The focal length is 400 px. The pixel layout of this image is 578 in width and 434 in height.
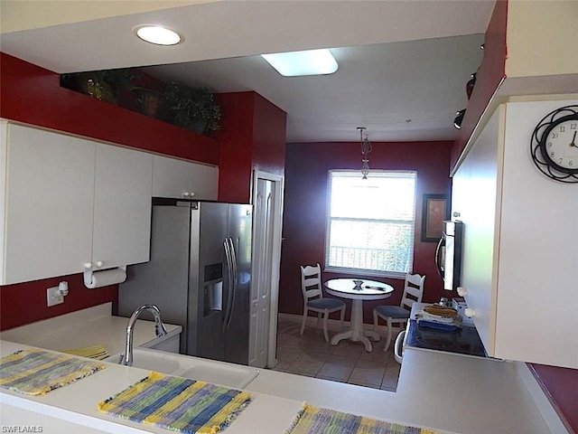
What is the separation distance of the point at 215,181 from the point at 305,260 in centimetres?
279

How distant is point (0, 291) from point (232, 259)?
140 cm

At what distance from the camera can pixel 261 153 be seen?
3557 millimetres

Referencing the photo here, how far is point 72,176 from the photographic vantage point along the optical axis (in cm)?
205

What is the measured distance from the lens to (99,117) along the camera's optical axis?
2.25 metres

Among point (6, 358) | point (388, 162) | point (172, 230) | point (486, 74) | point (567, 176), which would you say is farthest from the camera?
point (388, 162)

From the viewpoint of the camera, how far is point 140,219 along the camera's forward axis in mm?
2553

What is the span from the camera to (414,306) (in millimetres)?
3496

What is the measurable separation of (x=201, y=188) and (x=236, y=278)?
2.55ft

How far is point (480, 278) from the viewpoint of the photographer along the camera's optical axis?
3.90ft

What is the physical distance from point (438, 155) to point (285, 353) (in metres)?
3.18

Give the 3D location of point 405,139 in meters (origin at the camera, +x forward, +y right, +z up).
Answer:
(5.32, 1.55, 1.02)

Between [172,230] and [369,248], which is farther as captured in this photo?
[369,248]

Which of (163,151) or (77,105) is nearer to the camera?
(77,105)

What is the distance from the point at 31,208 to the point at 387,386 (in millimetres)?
3360

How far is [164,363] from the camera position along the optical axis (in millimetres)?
2020

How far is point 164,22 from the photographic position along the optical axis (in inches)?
52.1

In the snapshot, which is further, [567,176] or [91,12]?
[91,12]

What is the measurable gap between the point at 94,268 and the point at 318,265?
12.2ft

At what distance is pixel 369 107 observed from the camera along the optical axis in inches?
148

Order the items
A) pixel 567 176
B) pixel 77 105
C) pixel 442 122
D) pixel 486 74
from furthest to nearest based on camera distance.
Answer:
pixel 442 122 → pixel 77 105 → pixel 486 74 → pixel 567 176

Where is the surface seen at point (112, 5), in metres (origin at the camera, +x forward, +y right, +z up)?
(1.32, -0.58, 0.69)

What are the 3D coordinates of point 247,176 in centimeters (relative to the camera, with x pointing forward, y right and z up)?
(339, -35, 34)
